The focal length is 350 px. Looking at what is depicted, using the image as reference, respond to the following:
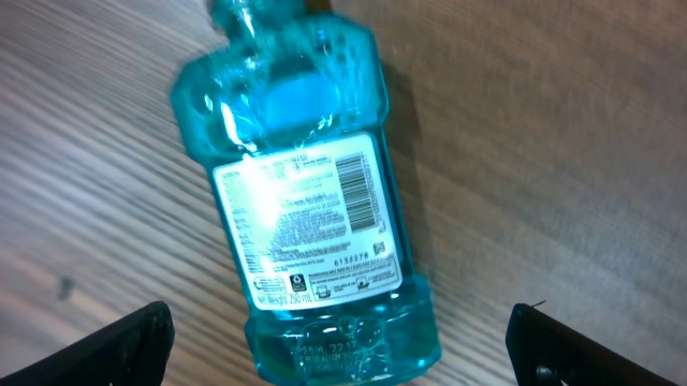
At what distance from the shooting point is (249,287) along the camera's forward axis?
4.94 inches

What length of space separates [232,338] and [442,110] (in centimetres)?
14.7

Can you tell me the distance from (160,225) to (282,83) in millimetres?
102

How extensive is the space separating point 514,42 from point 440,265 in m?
0.095

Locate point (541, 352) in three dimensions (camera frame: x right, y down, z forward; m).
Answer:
(0.046, 0.037, 0.079)

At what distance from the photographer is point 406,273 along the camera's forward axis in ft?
0.396

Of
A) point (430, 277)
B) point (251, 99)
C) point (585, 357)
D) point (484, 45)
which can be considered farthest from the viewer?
point (430, 277)

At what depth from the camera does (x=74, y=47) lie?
0.153 meters

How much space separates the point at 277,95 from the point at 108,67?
3.80 inches

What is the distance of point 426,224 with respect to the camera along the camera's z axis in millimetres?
150

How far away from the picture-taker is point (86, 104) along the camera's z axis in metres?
0.158

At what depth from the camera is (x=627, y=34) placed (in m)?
0.126

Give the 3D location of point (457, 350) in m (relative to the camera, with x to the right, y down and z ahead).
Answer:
(0.055, 0.073, 0.160)

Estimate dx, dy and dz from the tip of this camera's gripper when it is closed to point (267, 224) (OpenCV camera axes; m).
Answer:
(-0.024, -0.024, 0.022)

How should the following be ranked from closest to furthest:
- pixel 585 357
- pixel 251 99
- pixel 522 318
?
1. pixel 585 357
2. pixel 522 318
3. pixel 251 99

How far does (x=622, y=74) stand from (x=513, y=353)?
11.2 centimetres

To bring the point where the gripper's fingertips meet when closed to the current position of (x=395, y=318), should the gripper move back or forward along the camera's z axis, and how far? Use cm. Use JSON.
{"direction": "forward", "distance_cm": 2.6}

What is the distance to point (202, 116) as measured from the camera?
0.377 feet

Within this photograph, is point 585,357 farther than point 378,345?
No

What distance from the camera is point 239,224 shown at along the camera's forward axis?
0.394 ft

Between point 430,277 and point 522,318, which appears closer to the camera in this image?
point 522,318

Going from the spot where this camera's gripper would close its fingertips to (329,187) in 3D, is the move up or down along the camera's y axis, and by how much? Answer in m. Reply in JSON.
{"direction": "up", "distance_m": 0.037}

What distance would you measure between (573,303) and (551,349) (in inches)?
3.66

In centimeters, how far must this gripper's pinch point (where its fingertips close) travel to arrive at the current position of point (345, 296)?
2.4

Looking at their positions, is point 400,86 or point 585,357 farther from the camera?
point 400,86

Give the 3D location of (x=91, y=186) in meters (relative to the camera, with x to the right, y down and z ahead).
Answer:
(-0.120, -0.003, 0.166)

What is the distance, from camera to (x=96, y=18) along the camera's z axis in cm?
14.9
